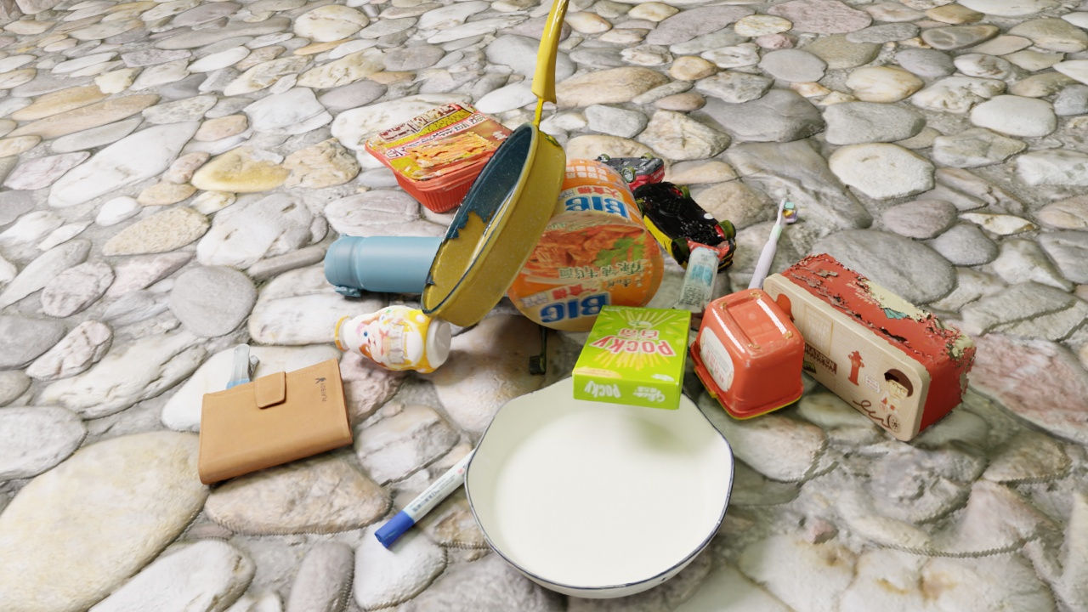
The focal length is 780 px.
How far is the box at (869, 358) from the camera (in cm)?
66.7
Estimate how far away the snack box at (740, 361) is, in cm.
67.0
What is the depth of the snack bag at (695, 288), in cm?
78.3
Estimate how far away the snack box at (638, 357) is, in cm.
67.6
